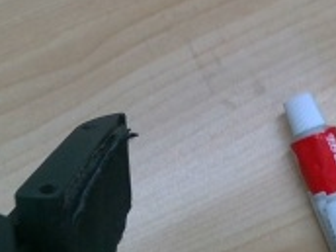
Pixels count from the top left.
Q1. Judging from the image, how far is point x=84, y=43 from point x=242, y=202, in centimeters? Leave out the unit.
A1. 10.8

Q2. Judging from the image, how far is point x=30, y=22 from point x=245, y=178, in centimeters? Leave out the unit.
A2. 13.2

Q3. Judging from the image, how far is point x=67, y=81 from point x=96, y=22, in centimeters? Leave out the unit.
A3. 3.4

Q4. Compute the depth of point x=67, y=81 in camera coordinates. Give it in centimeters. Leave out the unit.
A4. 20.9

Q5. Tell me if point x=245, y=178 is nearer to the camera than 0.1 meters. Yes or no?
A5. No

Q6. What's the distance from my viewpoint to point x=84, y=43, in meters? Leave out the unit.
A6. 0.214

